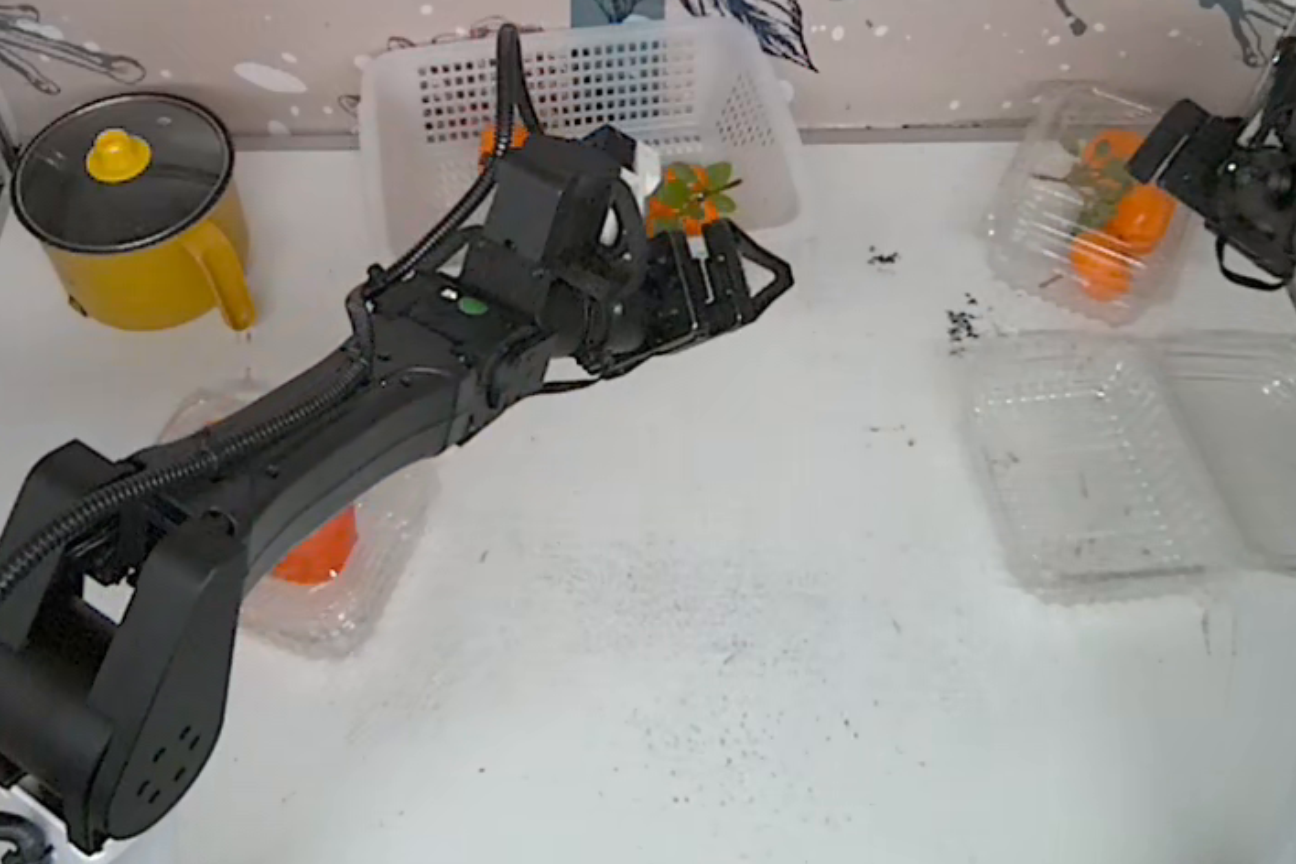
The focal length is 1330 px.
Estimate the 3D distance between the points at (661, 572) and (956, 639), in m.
0.21
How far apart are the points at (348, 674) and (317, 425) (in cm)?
39.9
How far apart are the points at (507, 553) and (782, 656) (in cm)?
20.6
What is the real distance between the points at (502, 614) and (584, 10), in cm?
53.4
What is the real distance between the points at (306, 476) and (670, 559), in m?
0.47
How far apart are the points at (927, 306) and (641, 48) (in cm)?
33.6
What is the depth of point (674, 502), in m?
0.99
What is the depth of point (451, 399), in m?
0.64
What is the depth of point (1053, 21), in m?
1.19
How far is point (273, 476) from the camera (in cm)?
54.1
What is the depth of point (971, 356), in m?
1.09
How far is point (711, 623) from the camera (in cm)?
93.1
